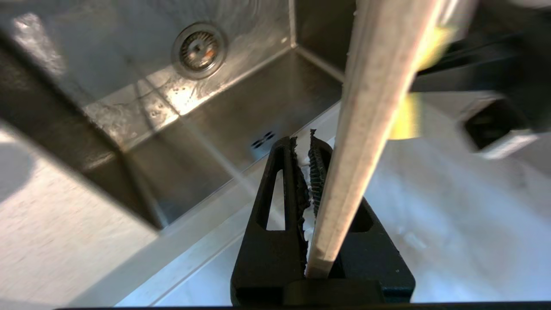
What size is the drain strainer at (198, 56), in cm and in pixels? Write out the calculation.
Actual span ≈ 10.7 cm
Edge pixels: (198, 23), (198, 79)
Span in pixels = 79 - 23 = 56 px
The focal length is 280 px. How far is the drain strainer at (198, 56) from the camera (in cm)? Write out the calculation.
Depth = focal length * actual span / span in pixels = 280 * 10.7 / 56 = 53.5 cm
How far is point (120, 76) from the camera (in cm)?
46.9
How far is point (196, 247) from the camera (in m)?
0.537
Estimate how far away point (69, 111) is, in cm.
44.2
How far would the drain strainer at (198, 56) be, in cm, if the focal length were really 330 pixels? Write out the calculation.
Depth = focal length * actual span / span in pixels = 330 * 10.7 / 56 = 63.1 cm
